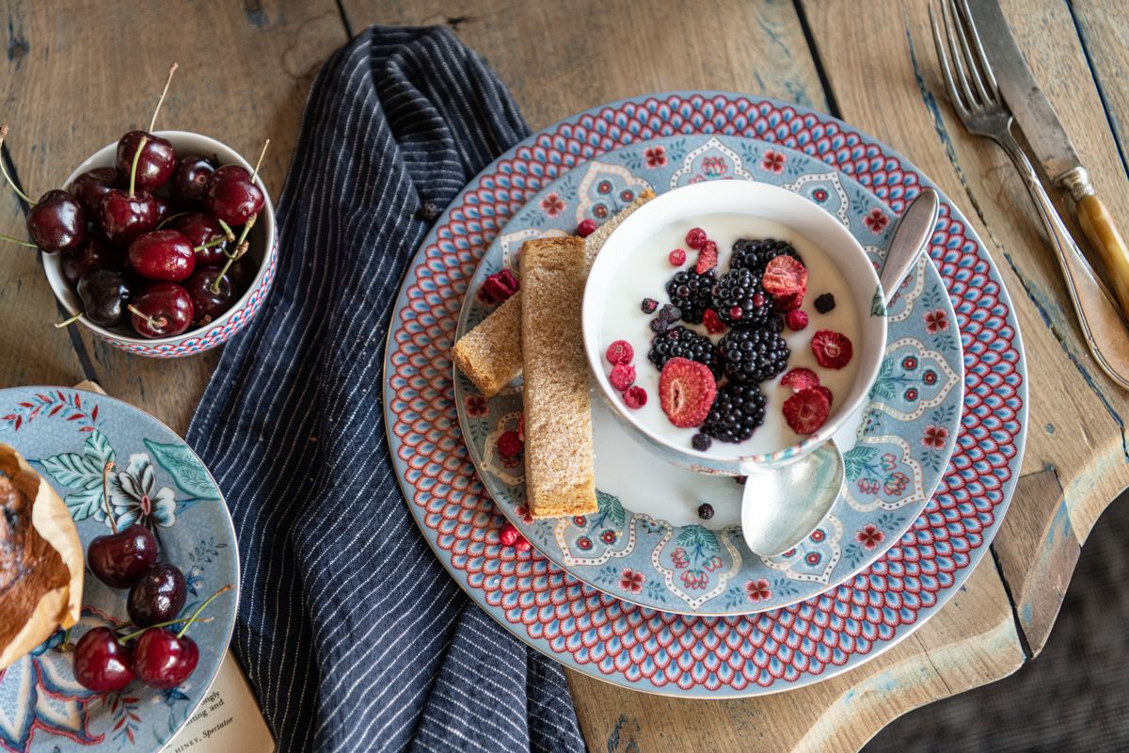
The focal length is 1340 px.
- Checking: how far is the blackberry @ (684, 349) from my camera right now in m? Just the number.
= 0.522
- Report the depth value at the small floral side plate @ (667, 496). Give it in m. Just the number.
= 0.551
- distance camera the baked pastry @ (555, 379)
Give it in m. Just the number.
= 0.542
- Determine whether the large decorative plate @ (632, 626) is located at a distance greater than 0.3 m from the camera.
= Yep
- what depth is the silver spoon at
Give it in m. Just the number.
= 0.544
- Is the camera more than 0.3 m away from the point at (573, 221)?
= Yep
